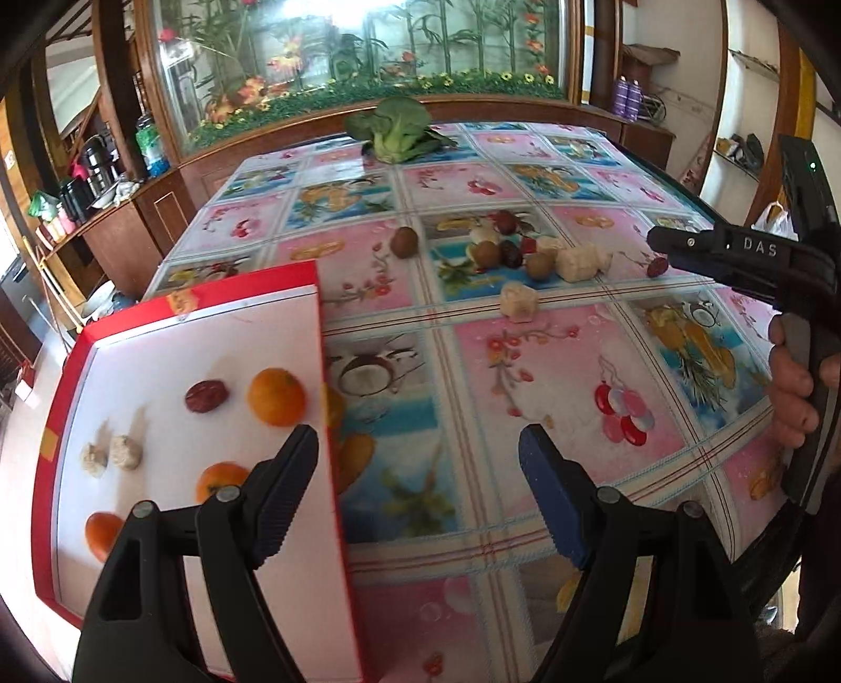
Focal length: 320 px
width (the pale chunk at (518, 302)): 26mm
far object the red date at (206, 397) vs the green leafy vegetable at (396, 129): the green leafy vegetable
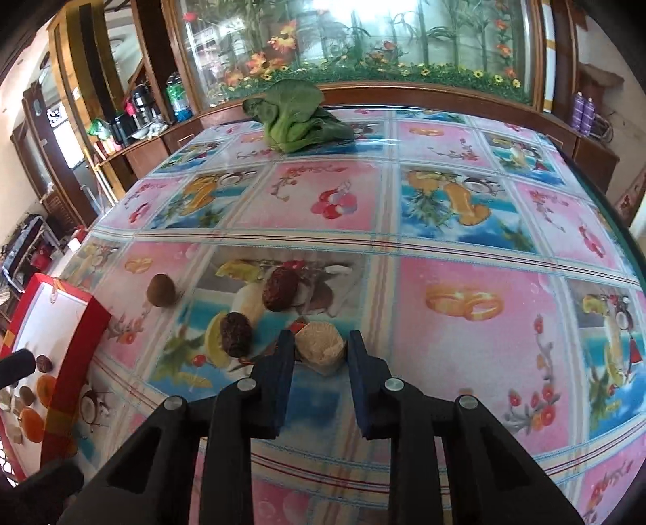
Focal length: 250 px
width (the pale tan chunk at (320, 348)): 23mm
far object the pale tan chunk at (320, 348) vs the bench at (476, 283): the bench
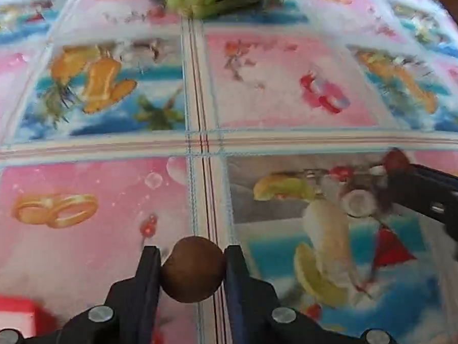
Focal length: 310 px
width (the brown fruit at (193, 269)): 23mm
far object the brown fruit at (193, 269) vs the tablecloth at (102, 219): the tablecloth
